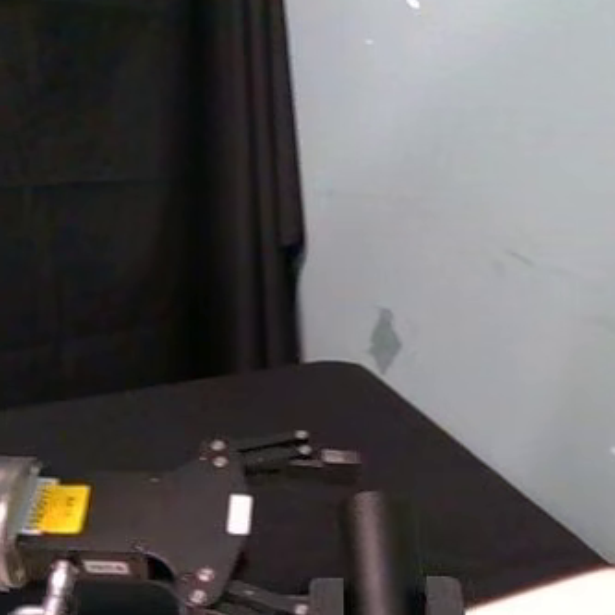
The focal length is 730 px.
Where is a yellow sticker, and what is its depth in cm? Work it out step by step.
Location: (69, 510)
Edges: (36, 508), (85, 508)
Span in the image = 85 - 36 = 49 px
True span ≈ 2.0 cm
Distance from the camera = focal length · true span / span in the image = 730 · 2.0 / 49 = 29.8 cm
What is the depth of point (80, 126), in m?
0.79
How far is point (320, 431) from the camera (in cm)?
67.4
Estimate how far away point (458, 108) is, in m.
0.59
